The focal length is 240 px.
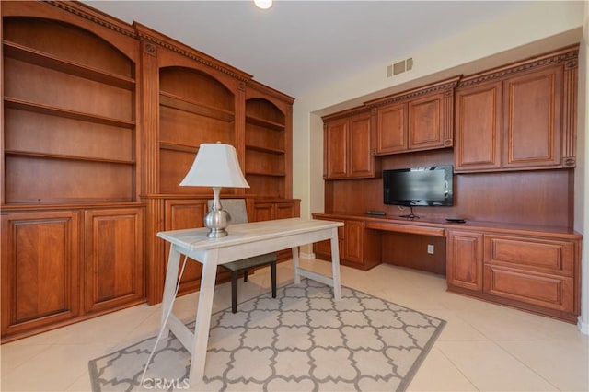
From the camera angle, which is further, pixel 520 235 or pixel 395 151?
pixel 395 151

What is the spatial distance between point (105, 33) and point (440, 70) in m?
3.29

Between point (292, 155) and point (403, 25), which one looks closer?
point (403, 25)

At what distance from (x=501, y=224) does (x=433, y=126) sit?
130 centimetres

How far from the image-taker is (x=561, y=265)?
1.95m

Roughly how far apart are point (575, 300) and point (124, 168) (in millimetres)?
4226

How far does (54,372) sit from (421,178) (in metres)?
3.72

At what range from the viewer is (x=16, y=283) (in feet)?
5.65

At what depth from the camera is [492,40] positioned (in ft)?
7.17

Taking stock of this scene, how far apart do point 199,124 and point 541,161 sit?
3.72 metres

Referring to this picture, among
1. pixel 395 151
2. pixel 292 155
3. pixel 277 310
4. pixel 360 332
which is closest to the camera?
pixel 360 332

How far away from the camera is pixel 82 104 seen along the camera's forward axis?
2.22 m

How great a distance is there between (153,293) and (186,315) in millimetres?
465

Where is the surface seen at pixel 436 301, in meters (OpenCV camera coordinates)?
(1.42, 1.05, 2.35)

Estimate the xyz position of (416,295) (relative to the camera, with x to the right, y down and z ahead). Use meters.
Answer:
(1.29, 1.06, 2.49)

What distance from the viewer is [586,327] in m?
1.79

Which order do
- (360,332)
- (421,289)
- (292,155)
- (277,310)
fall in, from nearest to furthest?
(360,332) → (277,310) → (421,289) → (292,155)

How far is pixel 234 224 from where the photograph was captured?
2.29 metres

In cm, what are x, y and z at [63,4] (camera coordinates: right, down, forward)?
(-188, -157, 192)

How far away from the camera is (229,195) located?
2877 mm

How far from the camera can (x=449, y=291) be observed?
2551mm

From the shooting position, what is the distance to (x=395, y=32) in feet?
7.64
